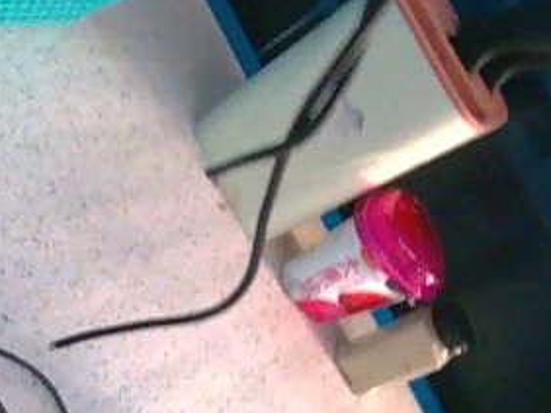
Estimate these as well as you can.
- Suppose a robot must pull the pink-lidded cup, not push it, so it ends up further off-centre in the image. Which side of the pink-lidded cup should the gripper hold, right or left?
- Right
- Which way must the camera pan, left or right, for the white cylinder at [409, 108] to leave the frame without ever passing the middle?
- Left
